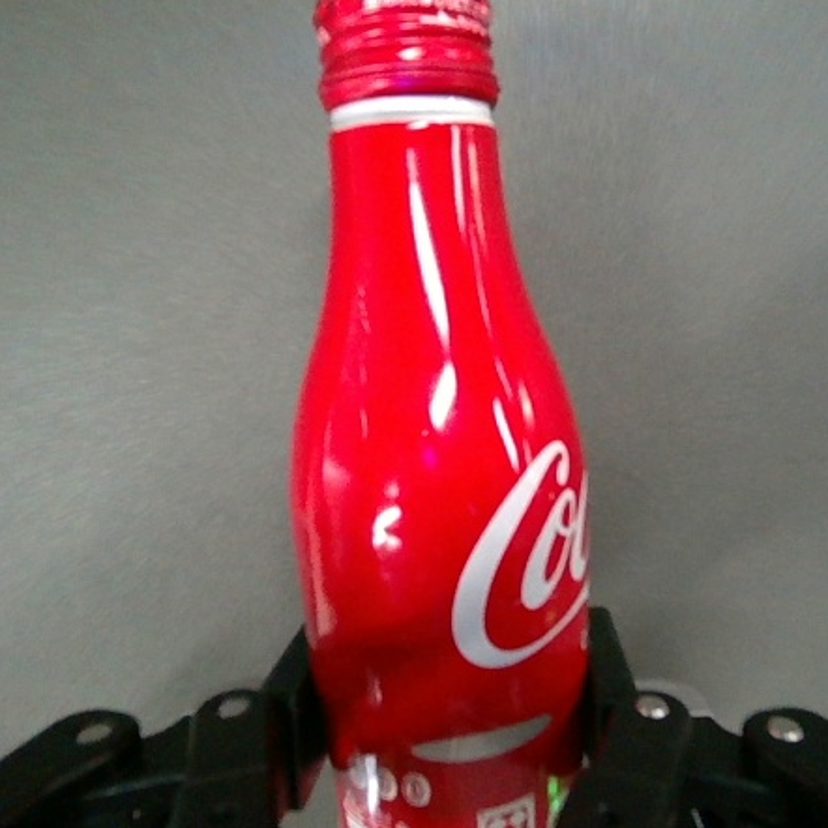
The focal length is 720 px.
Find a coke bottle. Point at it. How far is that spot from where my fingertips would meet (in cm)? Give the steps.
Where the fingertips would meet: pixel (452, 642), depth ≈ 15.5 cm
Coke bottle: pixel (437, 486), depth ≈ 10.0 cm
Ahead = object depth - fingertip depth = 10.0 - 15.5 = -5.5 cm
Right of the fingertips ≈ 0.1 cm
Down from the fingertips ≈ -4.1 cm
Total distance = √(ahead² + right² + down²) = √((-5.5)² + 0.1² + (-4.1)²) = 6.9 cm
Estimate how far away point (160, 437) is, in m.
0.180
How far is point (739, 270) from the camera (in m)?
0.184
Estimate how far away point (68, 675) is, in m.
0.188
